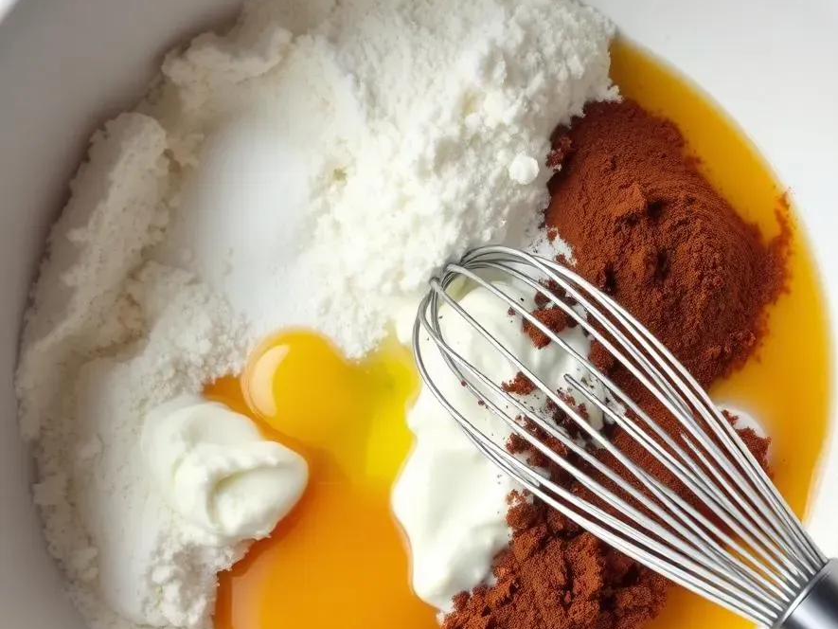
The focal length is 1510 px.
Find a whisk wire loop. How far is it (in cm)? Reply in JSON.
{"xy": [597, 470], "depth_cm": 31.7}
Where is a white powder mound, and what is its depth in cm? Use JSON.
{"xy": [255, 254], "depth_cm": 31.6}
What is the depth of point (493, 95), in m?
0.306
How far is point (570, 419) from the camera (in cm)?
31.6
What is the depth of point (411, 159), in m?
0.303
